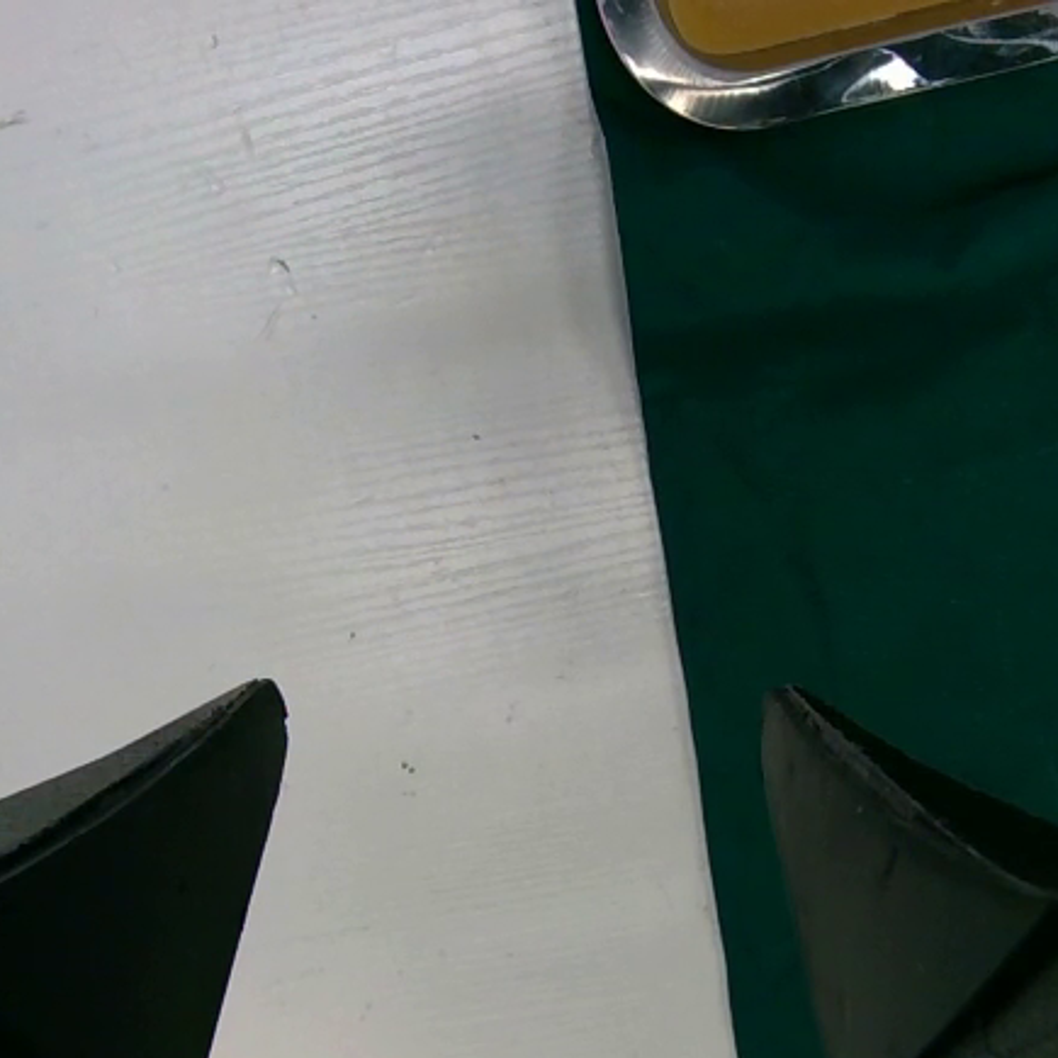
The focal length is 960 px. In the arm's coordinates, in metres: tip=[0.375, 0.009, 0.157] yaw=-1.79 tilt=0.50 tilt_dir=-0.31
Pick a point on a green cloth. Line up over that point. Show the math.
Green cloth: pixel (991, 341)
Where the gripper would land: (523, 471)
Gap right in the image ≈ 0.130 m
Gap up in the image ≈ 0.039 m
Image right, in the arm's axes = (cos(yaw), sin(yaw)) = (cos(-1.79), sin(-1.79)) = (-0.217, -0.976)
Image up, in the arm's axes = (-sin(yaw), cos(yaw)) = (0.976, -0.217)
Move = gap right * image right + gap up * image up = 0.130 * (-0.217, -0.976) + 0.039 * (0.976, -0.217) = (0.010, -0.135) m
New position = tip + move = (0.375, 0.009) + (0.010, -0.135) = (0.385, -0.126) m
Length of the move = sqrt(0.010^2 + (-0.135)^2) = 0.135 m
Lined up to begin with (within 0.02 m)? 0.135 >= 0.02, so no
